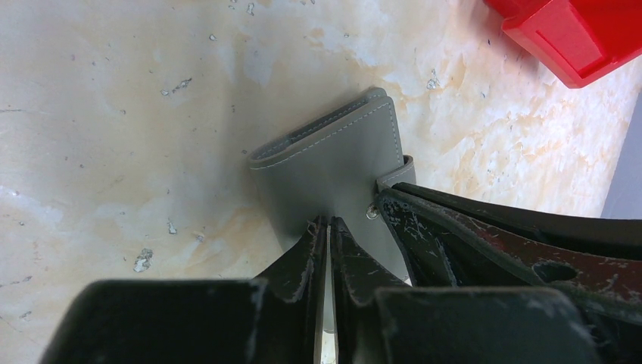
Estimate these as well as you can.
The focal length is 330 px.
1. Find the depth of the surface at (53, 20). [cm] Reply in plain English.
Close to 9.2 centimeters.
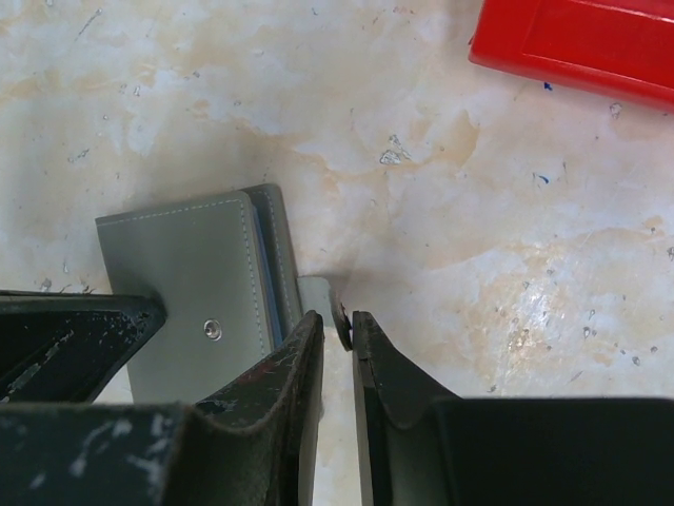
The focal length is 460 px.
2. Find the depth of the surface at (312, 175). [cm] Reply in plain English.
Close to 18.8 centimeters.
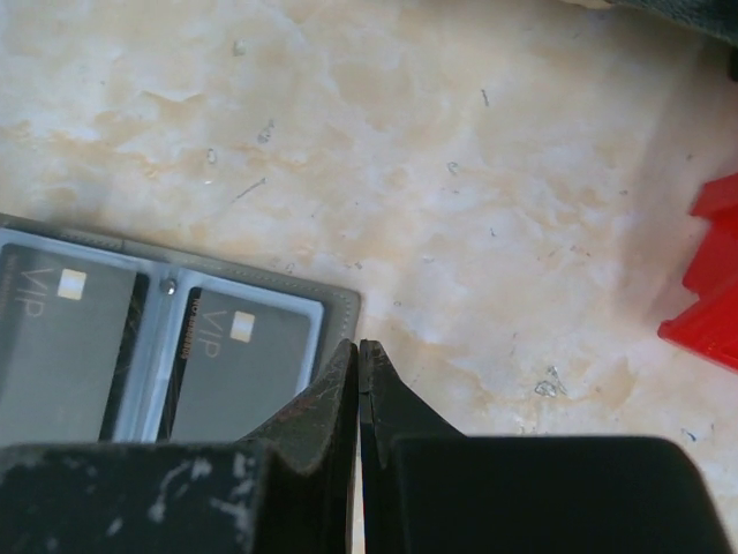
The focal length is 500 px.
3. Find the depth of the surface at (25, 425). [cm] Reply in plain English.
Close to 19.3 centimeters.
